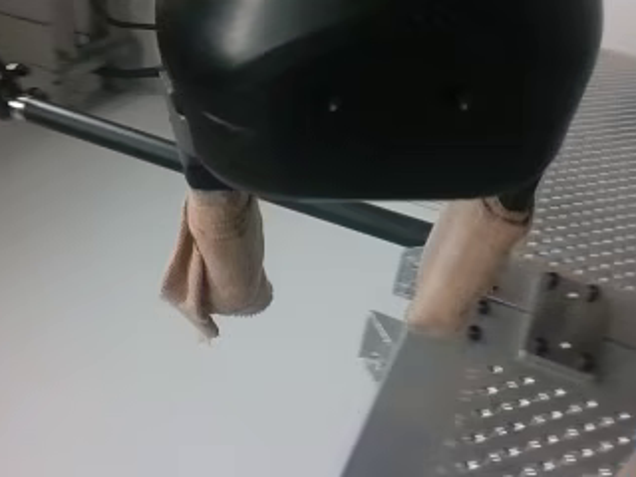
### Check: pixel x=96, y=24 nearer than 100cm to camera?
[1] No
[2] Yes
1

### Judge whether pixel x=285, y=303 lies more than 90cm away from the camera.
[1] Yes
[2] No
1

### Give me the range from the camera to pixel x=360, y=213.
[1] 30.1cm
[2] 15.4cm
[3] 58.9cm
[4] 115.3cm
3

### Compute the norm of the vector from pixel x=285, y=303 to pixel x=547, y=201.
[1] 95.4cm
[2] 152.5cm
1

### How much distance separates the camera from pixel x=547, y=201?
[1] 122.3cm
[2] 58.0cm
2

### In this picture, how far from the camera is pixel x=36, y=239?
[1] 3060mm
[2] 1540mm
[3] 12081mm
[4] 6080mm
2

